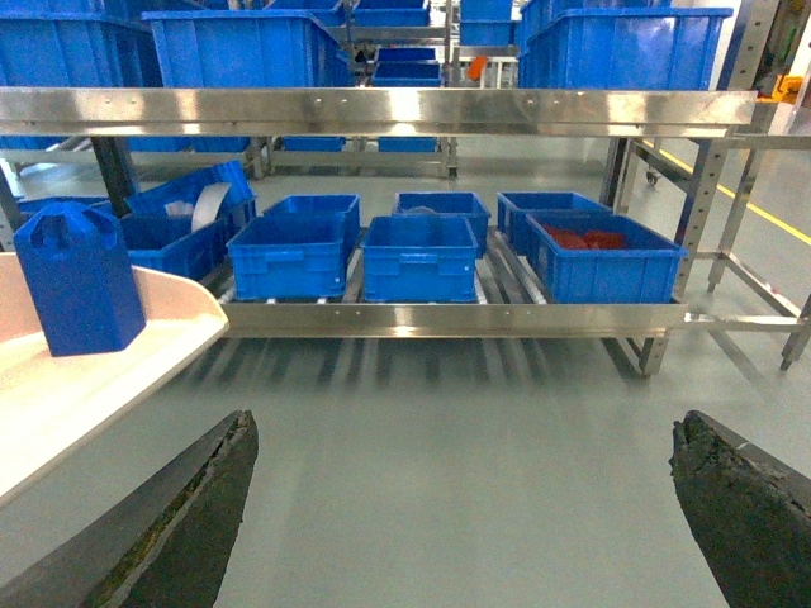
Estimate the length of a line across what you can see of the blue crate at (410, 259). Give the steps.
Real size ≈ 30.9 cm
Edges: (364, 259), (475, 259)
Size in the image = 475 − 364 = 111 px
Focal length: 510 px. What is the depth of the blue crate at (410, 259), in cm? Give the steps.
Distance = focal length × real size / size in the image = 510 × 30.9 / 111 = 142.0 cm
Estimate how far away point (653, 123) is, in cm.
116.1
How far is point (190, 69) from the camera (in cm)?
113.1
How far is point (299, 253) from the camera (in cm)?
143.8
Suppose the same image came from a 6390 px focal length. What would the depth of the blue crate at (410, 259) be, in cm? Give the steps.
Distance = focal length × real size / size in the image = 6390 × 30.9 / 111 = 1778.8 cm
